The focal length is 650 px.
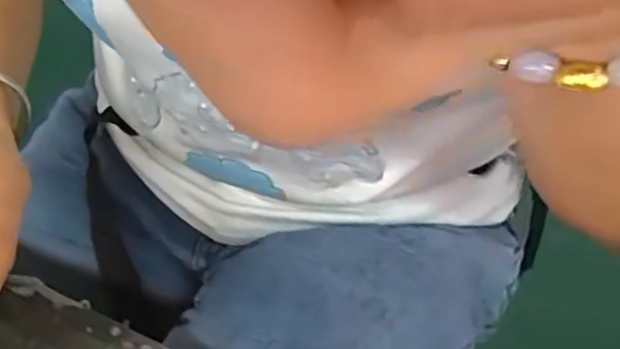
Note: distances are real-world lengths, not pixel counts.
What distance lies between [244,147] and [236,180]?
0.163 ft

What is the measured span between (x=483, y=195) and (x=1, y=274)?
341 millimetres

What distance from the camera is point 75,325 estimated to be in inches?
9.07

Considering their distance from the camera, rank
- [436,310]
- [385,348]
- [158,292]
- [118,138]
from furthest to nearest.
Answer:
[158,292]
[118,138]
[436,310]
[385,348]

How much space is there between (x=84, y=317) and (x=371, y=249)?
8.16 inches

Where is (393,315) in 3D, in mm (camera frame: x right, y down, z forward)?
(41, 75, 360)

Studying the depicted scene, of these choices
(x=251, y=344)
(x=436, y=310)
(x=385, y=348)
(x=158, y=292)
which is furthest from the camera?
(x=158, y=292)

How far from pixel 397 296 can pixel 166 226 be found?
0.168 meters

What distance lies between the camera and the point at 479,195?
0.449 m

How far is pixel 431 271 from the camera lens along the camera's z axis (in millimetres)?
399

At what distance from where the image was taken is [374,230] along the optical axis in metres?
0.417

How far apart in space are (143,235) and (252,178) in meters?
0.155

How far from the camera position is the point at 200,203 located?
410 millimetres

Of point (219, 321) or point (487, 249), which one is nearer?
point (219, 321)

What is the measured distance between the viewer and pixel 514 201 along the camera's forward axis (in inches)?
19.06

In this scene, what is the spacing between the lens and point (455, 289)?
1.330 ft

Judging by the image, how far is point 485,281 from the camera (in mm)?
434

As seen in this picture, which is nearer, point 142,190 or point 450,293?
point 450,293

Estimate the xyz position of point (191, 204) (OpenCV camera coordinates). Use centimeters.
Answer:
(-7.7, 2.0, 41.2)

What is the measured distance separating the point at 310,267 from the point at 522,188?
184mm

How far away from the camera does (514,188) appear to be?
481 mm

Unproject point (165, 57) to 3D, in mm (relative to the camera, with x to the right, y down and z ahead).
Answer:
(-64, -52, 284)
